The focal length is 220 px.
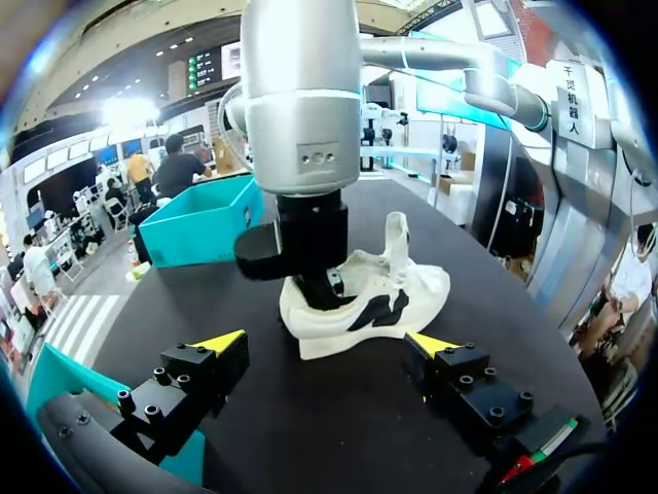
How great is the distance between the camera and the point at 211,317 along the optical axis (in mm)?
353

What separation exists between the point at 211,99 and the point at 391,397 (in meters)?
7.697

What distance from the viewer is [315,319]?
10.00 inches

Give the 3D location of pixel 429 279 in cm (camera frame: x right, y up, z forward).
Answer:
(14.7, -3.9, 28.7)

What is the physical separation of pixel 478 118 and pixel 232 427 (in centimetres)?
184.4

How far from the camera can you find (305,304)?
254mm

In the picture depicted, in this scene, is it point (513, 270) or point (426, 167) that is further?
point (426, 167)

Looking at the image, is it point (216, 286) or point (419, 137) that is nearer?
point (216, 286)

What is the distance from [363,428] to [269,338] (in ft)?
0.650

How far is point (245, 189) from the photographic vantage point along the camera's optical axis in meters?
0.562

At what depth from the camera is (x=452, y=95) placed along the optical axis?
0.981 meters

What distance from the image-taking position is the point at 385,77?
4.330 meters

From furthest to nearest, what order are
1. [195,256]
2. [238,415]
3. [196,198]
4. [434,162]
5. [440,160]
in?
1. [434,162]
2. [440,160]
3. [196,198]
4. [195,256]
5. [238,415]

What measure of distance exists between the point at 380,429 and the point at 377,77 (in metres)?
6.651

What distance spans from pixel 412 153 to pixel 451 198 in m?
0.789

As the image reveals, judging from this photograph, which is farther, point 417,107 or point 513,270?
point 513,270

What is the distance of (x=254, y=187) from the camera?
66.3 centimetres

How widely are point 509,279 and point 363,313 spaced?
40.7 cm

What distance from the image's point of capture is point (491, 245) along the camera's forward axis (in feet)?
5.716

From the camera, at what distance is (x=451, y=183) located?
1.810m

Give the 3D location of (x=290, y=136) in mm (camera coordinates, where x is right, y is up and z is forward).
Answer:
(-25, 78, 131)

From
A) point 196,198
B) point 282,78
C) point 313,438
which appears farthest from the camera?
point 196,198

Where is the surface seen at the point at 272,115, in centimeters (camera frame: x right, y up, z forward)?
(-3.6, 9.3, 12.4)
